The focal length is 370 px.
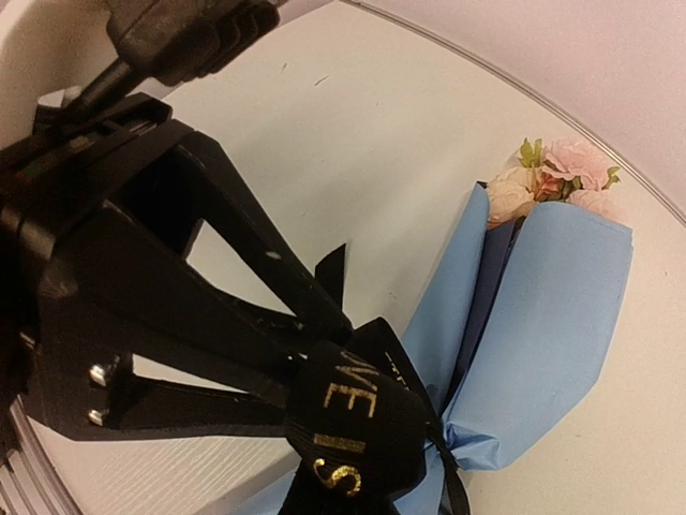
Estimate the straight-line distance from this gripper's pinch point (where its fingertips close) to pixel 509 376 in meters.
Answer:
0.136

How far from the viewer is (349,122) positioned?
1.321 ft

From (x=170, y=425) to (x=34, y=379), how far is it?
38 millimetres

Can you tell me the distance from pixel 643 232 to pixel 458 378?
1.098 ft

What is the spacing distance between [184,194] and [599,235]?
213 millimetres

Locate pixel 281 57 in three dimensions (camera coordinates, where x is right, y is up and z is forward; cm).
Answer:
(-7.6, 28.2, 46.4)

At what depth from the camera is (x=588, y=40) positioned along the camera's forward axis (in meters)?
0.334

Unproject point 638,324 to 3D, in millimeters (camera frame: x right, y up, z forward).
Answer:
(316, -69, 291)

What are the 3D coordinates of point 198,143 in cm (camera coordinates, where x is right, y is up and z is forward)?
(-3.9, 3.3, 9.8)

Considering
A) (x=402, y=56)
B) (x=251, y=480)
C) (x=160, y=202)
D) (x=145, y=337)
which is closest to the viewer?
(x=145, y=337)

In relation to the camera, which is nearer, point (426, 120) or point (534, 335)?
point (534, 335)

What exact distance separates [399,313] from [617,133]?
41.3 cm

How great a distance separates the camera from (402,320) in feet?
1.005

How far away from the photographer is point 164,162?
9.0 cm

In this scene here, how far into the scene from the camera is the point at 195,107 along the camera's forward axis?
1.399 feet

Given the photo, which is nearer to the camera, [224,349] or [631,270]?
[224,349]

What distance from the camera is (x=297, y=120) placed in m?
0.407

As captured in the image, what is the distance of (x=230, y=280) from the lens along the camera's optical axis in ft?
1.071

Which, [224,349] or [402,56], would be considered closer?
[224,349]

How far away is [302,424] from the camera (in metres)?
0.067

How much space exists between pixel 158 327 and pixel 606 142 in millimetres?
566

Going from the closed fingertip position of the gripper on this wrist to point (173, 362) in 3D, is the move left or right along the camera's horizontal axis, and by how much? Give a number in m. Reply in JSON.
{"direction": "left", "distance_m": 0.036}

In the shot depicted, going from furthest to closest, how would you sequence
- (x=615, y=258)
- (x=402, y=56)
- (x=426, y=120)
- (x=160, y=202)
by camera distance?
1. (x=402, y=56)
2. (x=426, y=120)
3. (x=615, y=258)
4. (x=160, y=202)

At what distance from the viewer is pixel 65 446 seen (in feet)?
0.843

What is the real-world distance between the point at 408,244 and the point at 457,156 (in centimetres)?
12.6

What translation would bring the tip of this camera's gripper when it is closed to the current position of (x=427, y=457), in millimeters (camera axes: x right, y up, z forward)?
(54, -72, 107)

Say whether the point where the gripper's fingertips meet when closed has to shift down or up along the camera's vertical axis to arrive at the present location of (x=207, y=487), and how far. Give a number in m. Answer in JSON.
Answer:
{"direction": "down", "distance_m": 0.136}
